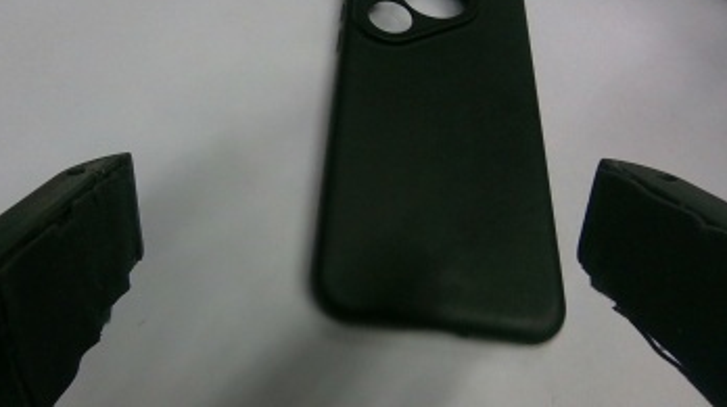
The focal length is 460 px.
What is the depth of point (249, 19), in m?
0.187
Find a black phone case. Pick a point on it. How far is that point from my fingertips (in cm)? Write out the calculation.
Where the fingertips would meet: at (356, 187), depth ~ 11.4 cm
Black phone case: at (443, 138), depth ~ 15.8 cm
Ahead = object depth - fingertip depth = 15.8 - 11.4 = 4.4 cm
Right of the fingertips ~ 3.4 cm
Down from the fingertips ~ -1.4 cm
Total distance = sqrt(ahead**2 + right**2 + down**2) = sqrt(4.4**2 + 3.4**2 + (-1.4)**2) = 5.7 cm
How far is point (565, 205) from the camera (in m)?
0.163
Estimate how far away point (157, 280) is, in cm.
13.7
